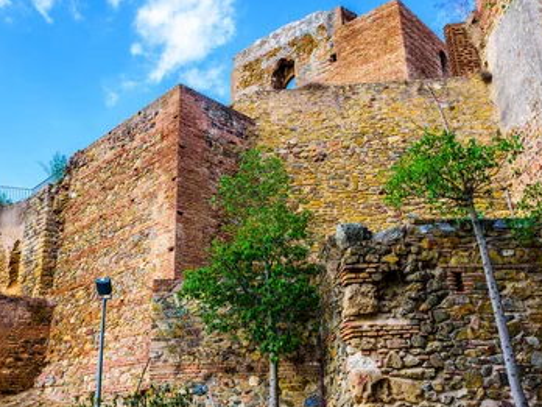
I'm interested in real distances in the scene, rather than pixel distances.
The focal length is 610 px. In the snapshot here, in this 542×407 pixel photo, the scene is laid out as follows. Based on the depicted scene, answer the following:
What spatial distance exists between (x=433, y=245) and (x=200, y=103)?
675 cm

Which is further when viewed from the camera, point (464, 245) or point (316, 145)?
point (316, 145)

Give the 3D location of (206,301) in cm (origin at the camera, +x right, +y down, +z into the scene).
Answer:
(-87, 131, 819)

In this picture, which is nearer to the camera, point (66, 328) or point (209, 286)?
point (209, 286)

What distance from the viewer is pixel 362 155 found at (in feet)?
42.0

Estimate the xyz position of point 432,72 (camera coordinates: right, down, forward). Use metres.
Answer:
(4.20, -3.45, 16.43)

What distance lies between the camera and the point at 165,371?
8628 mm

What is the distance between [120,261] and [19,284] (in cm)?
444

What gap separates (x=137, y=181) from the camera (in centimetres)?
1186

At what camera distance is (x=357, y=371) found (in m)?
6.38

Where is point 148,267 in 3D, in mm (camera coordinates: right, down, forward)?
(-2147, 1118, 10587)

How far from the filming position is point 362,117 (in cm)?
1321

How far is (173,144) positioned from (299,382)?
210 inches

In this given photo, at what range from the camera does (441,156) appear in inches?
260

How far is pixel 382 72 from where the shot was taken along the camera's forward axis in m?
15.8

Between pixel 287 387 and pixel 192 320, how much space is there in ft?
5.80

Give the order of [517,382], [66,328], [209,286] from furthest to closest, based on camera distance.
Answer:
[66,328]
[209,286]
[517,382]

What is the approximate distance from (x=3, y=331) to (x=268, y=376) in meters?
6.33

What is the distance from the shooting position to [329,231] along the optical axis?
11821 mm

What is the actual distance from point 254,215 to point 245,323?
5.53 ft

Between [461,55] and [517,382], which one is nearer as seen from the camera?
[517,382]

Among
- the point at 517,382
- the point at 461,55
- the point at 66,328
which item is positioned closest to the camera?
the point at 517,382

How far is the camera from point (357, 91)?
1354 cm
